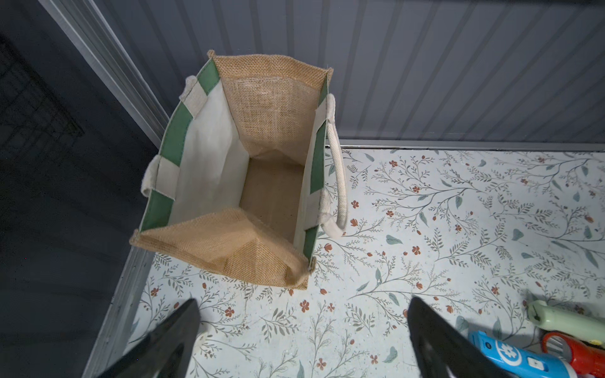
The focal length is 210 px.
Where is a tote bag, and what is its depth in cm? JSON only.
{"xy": [234, 188], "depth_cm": 43.2}
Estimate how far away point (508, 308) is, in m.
0.366
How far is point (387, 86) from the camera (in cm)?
43.6
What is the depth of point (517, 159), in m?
0.509
